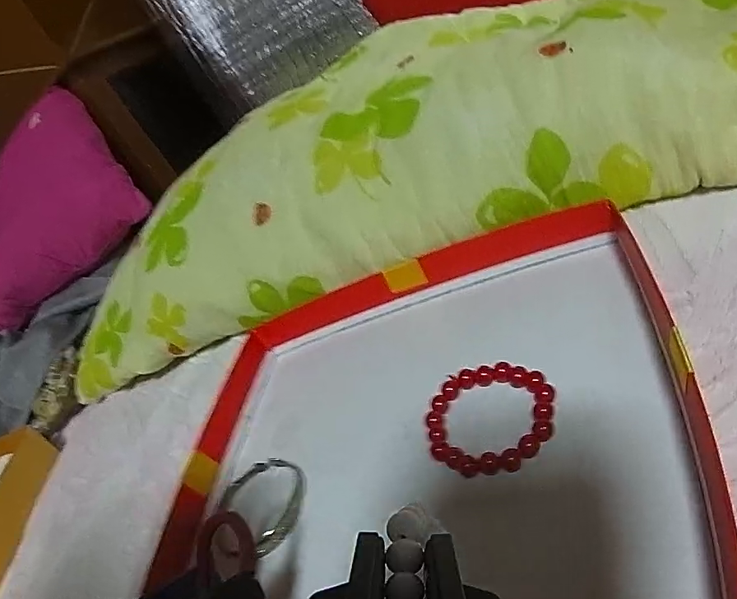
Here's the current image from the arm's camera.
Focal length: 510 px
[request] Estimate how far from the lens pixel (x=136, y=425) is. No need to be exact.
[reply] 444 millimeters
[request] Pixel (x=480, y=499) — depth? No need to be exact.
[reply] 189 millimeters
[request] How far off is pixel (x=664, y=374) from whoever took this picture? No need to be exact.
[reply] 189 millimeters
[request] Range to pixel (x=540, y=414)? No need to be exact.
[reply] 204 millimeters
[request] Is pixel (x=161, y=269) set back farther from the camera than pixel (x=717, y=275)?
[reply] yes
